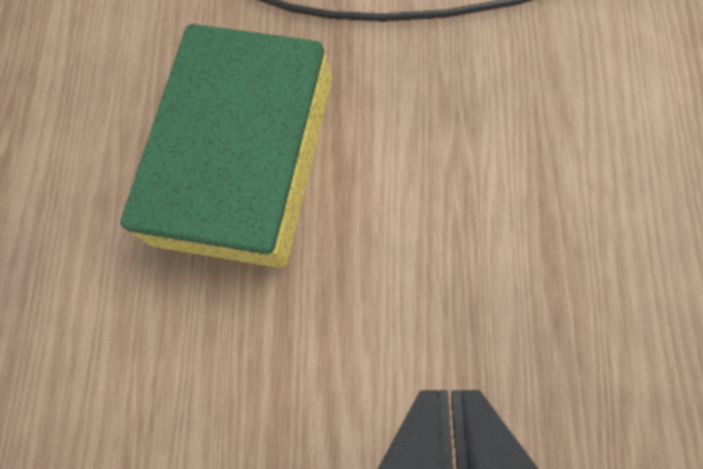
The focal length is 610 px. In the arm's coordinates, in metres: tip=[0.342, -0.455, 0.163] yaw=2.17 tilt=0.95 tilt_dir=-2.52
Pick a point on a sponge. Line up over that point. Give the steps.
Sponge: at (230, 145)
Spot straight below the gripper: (442, 404)
Error right in the picture ~ -0.076 m
Error up in the picture ~ 0.092 m
Picture right, in the arm's axes = (cos(yaw), sin(yaw)) = (cos(2.17), sin(2.17)) = (-0.564, 0.826)
Picture up, in the arm's axes = (-sin(yaw), cos(yaw)) = (-0.826, -0.564)
Move = error right * picture right + error up * picture up = -0.076 * (-0.564, 0.826) + 0.092 * (-0.826, -0.564) = (-0.033, -0.115) m
Target = tip + move = (0.342, -0.455) + (-0.033, -0.115) = (0.309, -0.570) m
Distance to move = sqrt((-0.033)**2 + (-0.115)**2) = 0.120 m
Lined up to begin with (within 0.02 m)? 0.120 >= 0.02, so no
